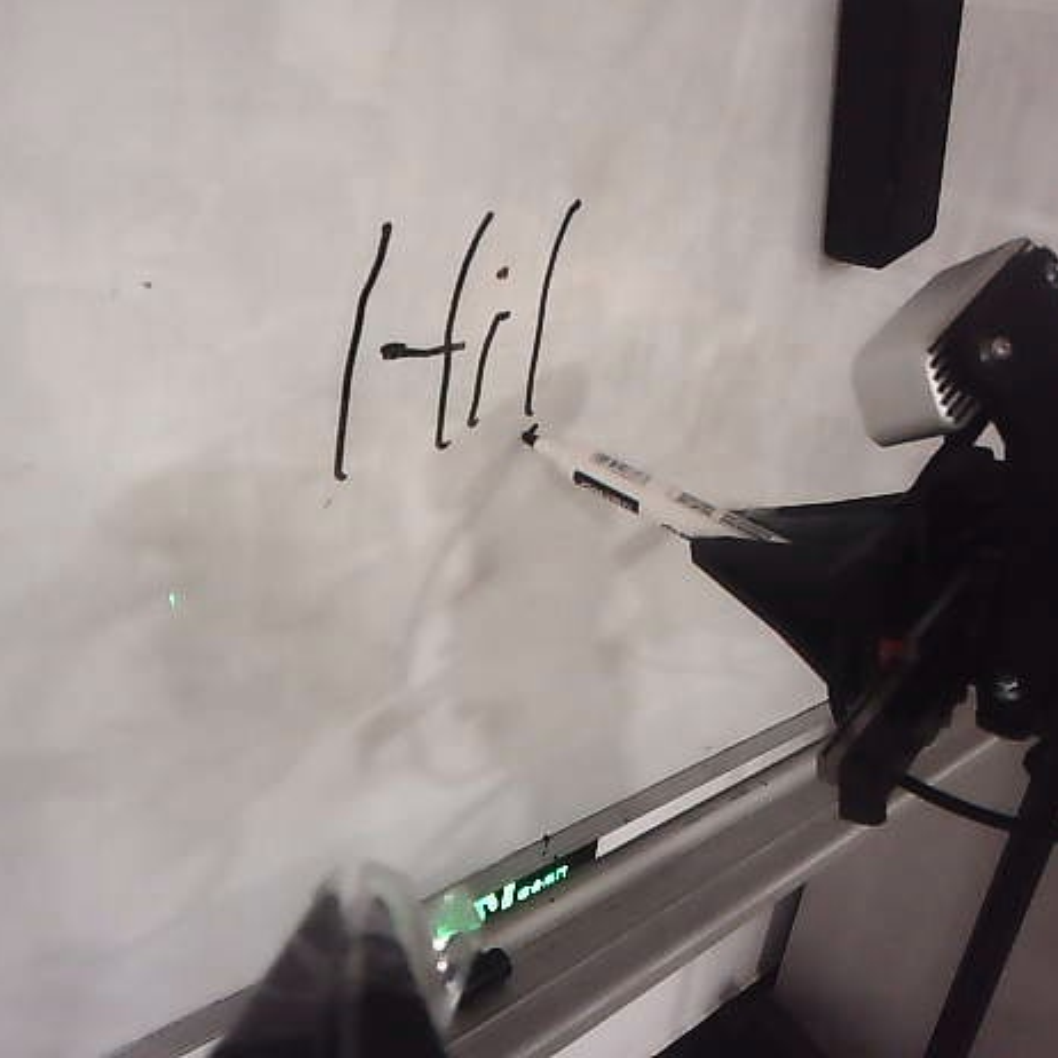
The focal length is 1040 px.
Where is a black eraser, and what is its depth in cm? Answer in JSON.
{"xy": [896, 108], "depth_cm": 41.9}
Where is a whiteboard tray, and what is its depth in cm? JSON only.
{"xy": [701, 864], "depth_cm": 59.0}
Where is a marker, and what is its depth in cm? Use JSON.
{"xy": [644, 493], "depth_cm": 36.7}
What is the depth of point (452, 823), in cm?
47.4
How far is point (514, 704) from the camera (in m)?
0.467
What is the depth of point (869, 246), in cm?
45.8
